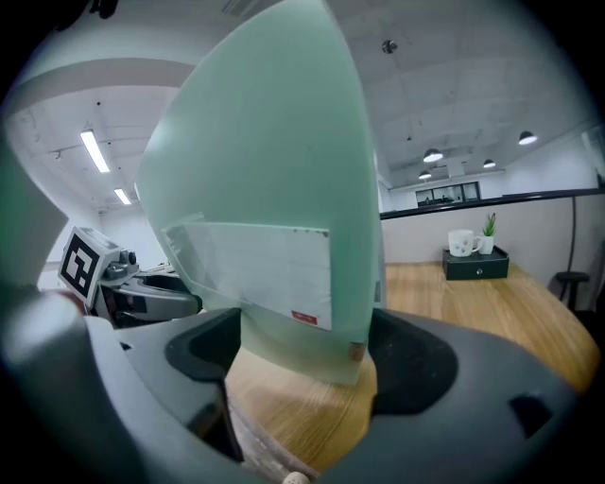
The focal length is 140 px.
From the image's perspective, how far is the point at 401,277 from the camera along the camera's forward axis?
0.506 metres

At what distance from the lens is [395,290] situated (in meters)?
0.433

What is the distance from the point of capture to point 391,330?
54 millimetres

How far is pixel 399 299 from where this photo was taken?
14.97 inches

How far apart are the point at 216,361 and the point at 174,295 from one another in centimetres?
11.3

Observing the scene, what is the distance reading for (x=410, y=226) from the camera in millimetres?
587

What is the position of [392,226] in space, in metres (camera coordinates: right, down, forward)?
(0.453, -0.064, 0.644)

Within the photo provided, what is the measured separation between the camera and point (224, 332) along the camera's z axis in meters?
0.061

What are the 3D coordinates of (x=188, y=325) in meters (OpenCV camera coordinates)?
(-0.051, 0.039, 0.047)

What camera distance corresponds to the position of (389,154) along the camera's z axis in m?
3.676

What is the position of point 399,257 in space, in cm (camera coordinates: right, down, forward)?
(49.7, 9.5, 64.6)

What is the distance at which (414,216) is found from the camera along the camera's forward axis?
22.39 inches

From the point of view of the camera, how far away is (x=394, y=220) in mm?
634
